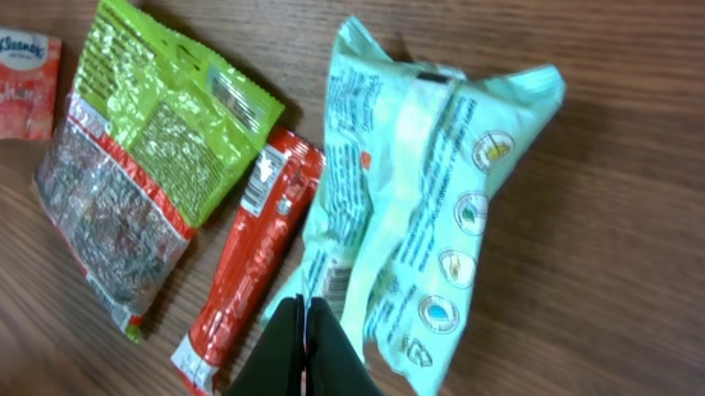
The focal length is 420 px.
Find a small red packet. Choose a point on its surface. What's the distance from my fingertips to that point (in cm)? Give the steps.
Where the fingertips would meet: pixel (303, 316), depth ≈ 9.5 cm
Small red packet: pixel (10, 57), depth ≈ 26.7 cm
Forward = object depth - fingertip depth = 26.7 - 9.5 = 17.2 cm
Right of the fingertips ≈ -19.1 cm
Down from the fingertips ≈ -10.4 cm
Straight-line distance = sqrt(forward^2 + right^2 + down^2) = sqrt(17.2^2 + (-19.1)^2 + (-10.4)^2) = 27.7 cm
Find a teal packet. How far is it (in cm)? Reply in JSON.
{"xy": [361, 244], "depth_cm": 15.4}
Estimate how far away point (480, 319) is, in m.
0.156
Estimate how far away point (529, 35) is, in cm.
14.3
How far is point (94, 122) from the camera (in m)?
0.238
